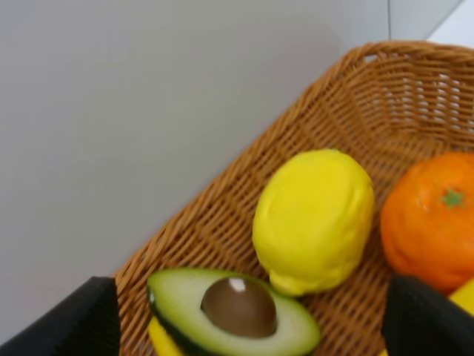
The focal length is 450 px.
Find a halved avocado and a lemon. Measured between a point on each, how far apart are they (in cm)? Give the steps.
Halved avocado: at (176, 291), depth: about 22.0 cm
Lemon: at (315, 211), depth: about 22.0 cm
Offset across the image: about 7.8 cm
Depth offset = 22.0 - 22.0 = 0.0 cm
Total distance = sqrt(offset across the image^2 + depth offset^2) = sqrt(7.8^2 + 0.0^2) = 7.8 cm
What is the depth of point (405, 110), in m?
0.302
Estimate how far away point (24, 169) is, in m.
0.192
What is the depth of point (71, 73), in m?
0.191
